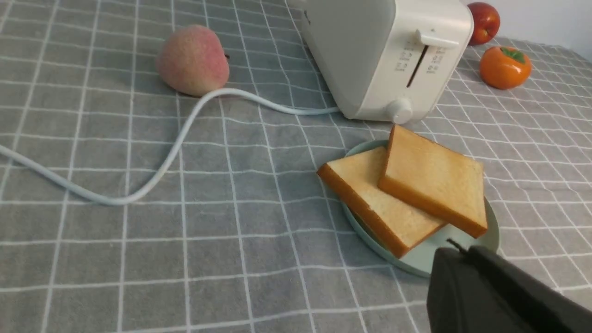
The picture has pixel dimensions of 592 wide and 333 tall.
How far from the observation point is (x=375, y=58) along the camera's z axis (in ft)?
1.51

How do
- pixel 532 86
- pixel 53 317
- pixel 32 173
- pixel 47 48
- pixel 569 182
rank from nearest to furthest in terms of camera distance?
1. pixel 53 317
2. pixel 32 173
3. pixel 47 48
4. pixel 569 182
5. pixel 532 86

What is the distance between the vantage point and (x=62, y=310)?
0.29 meters

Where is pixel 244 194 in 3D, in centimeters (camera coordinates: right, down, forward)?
(-5.4, 2.2, 41.6)

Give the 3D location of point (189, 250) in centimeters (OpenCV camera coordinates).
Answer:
(-9.2, 6.6, 35.3)

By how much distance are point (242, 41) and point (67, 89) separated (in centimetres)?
25.9

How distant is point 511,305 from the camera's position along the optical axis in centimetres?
8.9

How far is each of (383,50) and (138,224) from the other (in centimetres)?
30.1

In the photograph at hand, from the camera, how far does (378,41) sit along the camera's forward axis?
1.486ft

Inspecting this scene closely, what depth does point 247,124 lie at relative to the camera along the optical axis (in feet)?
1.61

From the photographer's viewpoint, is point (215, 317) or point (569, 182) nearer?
point (215, 317)

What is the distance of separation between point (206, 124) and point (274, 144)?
7.9cm

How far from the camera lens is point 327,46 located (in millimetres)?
554

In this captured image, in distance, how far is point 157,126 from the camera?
0.44 m

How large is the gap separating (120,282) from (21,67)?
0.27m

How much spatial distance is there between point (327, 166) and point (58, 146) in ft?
0.81

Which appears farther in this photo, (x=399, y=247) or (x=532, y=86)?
(x=532, y=86)

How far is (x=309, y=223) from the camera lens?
413mm

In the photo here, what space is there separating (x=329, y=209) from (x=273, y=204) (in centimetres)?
6.0

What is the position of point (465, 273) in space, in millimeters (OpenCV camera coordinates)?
(39, 24, 99)

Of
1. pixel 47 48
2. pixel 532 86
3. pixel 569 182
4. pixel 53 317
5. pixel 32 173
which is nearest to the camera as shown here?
pixel 53 317

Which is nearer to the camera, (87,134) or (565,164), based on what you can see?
(87,134)

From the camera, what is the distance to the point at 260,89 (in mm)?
537
